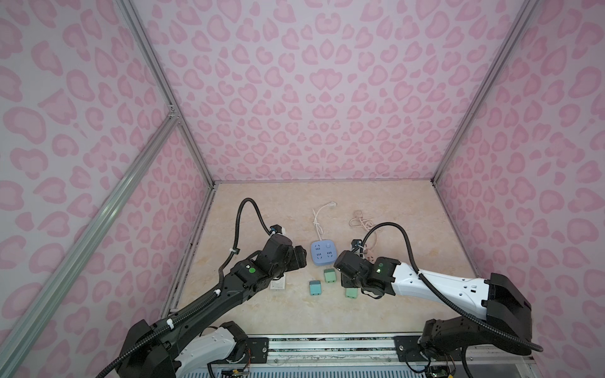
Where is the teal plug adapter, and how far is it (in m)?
(315, 287), 0.862 m
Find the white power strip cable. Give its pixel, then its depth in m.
(331, 204), 1.112 m
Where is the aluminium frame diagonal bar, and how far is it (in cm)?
(72, 258), 53.2 cm
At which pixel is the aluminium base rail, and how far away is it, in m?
(352, 353), 0.754 m
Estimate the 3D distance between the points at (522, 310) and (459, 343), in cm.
18.7
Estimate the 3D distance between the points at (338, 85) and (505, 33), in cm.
55.6
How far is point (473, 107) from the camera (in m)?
0.936
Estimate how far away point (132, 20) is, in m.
0.709
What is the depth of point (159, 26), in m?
0.751
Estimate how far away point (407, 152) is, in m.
1.137
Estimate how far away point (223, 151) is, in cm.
112.6
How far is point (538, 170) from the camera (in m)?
0.718
